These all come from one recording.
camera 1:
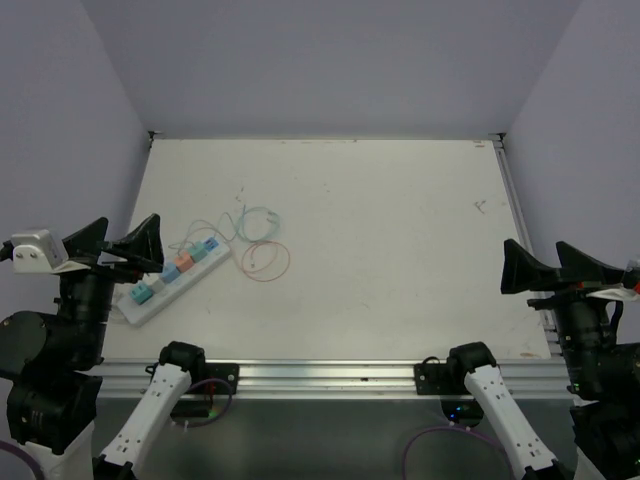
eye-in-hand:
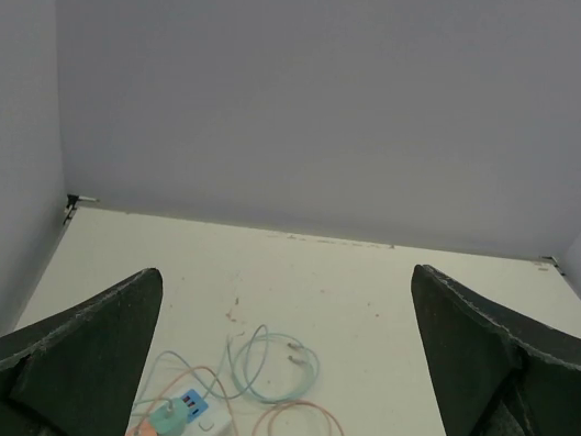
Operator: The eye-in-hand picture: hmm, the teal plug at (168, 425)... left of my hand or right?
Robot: Left
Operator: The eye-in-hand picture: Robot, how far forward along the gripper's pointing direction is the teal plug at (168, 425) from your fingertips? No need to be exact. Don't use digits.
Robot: Five centimetres
